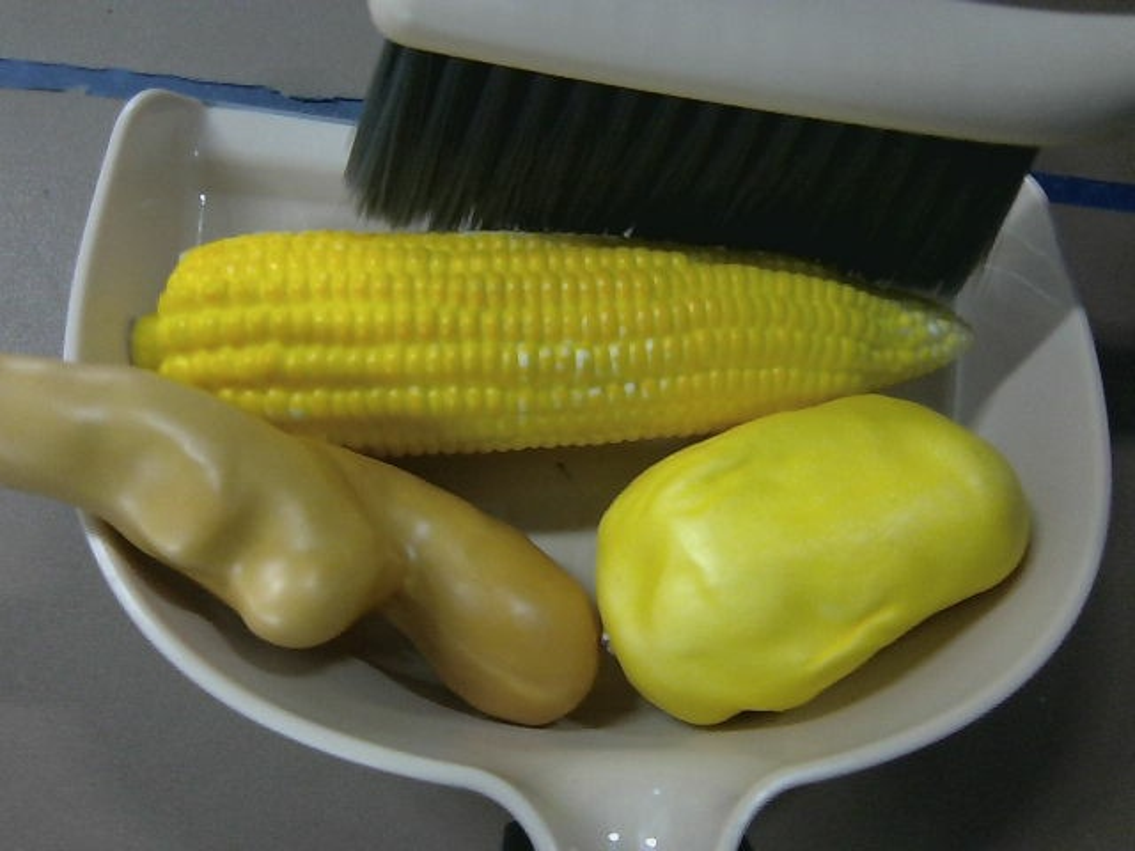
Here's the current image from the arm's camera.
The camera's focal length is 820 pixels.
check: width of the corn < 3 inches? Answer yes or no.
yes
Give me a length estimate for the corn. Report lengths in inches. Number only.
7.3
